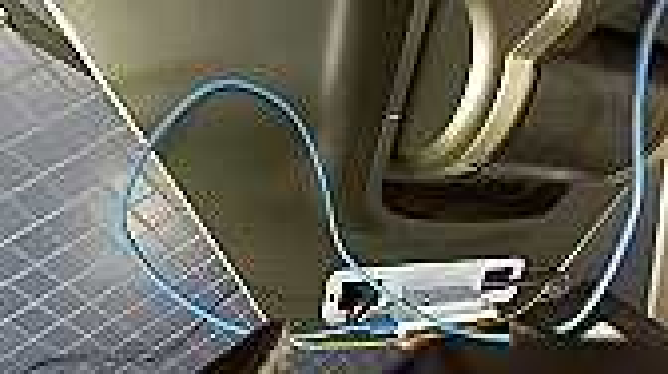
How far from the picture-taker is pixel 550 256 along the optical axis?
38.4 centimetres

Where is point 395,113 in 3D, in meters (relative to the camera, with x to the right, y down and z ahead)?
(0.041, -0.052, 0.220)

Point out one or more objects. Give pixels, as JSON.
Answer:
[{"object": "blue cable", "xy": [228, 85]}]

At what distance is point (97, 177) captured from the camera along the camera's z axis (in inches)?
19.71

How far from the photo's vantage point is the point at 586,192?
36.1 centimetres

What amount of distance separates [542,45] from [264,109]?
0.15 meters

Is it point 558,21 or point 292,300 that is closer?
point 558,21

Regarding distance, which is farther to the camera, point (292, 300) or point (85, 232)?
point (85, 232)

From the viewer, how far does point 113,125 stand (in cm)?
48.1

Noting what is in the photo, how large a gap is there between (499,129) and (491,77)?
0.086 feet

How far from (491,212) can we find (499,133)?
0.472 ft

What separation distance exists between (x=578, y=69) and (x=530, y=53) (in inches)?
1.43

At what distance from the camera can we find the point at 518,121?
181mm

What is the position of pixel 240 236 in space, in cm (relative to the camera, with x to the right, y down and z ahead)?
(-6.1, 2.7, 24.4)

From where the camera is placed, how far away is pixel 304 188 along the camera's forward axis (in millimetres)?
250

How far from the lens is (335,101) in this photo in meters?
0.24

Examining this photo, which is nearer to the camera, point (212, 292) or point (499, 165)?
point (499, 165)

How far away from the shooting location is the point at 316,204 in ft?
0.85
